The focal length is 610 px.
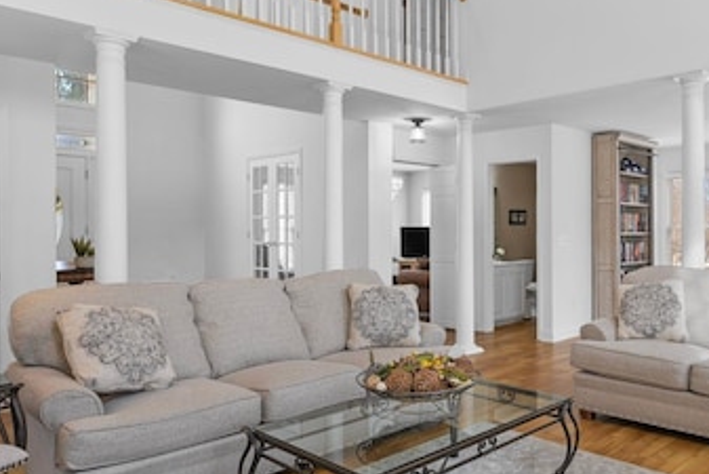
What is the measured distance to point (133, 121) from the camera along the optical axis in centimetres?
845

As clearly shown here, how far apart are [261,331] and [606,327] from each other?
7.45ft

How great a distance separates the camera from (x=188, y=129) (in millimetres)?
8947

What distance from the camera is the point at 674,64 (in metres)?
4.24

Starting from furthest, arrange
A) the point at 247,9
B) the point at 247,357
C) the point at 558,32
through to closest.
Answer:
the point at 247,9 → the point at 558,32 → the point at 247,357

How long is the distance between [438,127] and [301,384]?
192 inches

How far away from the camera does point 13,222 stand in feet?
17.5

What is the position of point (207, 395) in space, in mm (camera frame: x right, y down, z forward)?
(-651, 732, 3016)

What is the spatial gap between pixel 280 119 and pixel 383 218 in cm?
186

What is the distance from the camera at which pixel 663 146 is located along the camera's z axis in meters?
8.08

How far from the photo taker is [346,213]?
6.87 metres

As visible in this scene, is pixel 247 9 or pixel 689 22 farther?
pixel 247 9

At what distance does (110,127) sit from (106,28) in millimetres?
592

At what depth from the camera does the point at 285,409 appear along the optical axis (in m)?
3.11

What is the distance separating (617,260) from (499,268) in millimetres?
1462

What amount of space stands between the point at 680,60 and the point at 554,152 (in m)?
2.35

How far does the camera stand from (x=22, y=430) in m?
2.85

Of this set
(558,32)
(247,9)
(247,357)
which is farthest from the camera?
(247,9)

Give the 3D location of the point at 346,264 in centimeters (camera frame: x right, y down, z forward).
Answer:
(-5, 30, 680)

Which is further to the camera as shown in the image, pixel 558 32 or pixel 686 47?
pixel 558 32

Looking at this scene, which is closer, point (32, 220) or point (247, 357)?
point (247, 357)

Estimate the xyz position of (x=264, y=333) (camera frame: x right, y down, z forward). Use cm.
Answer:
(-50, 57, 377)

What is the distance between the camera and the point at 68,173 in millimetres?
8263
